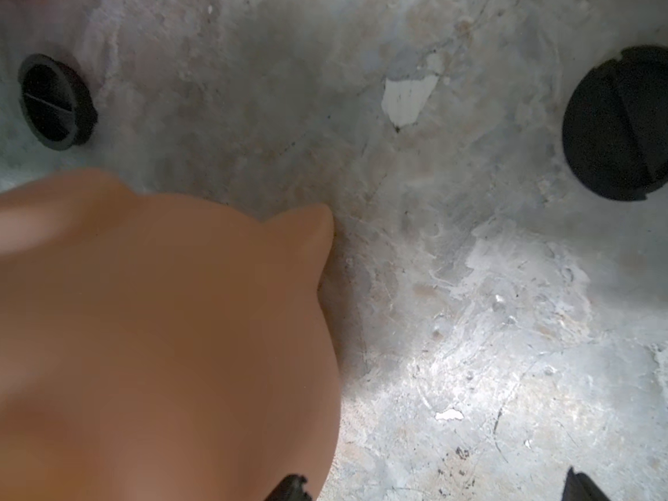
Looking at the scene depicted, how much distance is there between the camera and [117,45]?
0.186m

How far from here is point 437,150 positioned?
0.131 meters

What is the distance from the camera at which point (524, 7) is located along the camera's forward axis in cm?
11.0

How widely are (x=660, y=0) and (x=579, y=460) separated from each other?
5.64 inches

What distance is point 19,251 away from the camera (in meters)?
0.124

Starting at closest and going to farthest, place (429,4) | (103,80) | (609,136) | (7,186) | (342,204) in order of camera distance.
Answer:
(609,136) < (429,4) < (342,204) < (103,80) < (7,186)

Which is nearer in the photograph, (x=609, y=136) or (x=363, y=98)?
(x=609, y=136)

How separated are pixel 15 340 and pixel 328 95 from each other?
107 millimetres

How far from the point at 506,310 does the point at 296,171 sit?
0.093 metres

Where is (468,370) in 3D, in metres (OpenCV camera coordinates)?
(0.052, 0.044, 0.142)

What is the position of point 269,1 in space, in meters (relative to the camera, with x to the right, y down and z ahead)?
(-0.020, -0.081, 0.150)

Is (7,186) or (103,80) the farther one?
(7,186)

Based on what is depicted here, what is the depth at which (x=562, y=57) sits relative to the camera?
107mm

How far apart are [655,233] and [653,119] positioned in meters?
0.032

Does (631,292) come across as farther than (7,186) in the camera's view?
No

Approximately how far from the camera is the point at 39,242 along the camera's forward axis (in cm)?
12.5

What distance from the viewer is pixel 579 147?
105 mm

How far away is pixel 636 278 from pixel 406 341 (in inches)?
3.34

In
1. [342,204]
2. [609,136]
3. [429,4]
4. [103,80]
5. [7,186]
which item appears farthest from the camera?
[7,186]

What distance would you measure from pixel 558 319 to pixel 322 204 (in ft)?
0.314

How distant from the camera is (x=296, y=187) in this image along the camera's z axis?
0.528 feet

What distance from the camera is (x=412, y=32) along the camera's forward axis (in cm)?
12.8

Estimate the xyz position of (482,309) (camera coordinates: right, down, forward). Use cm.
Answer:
(5.5, 2.0, 13.4)
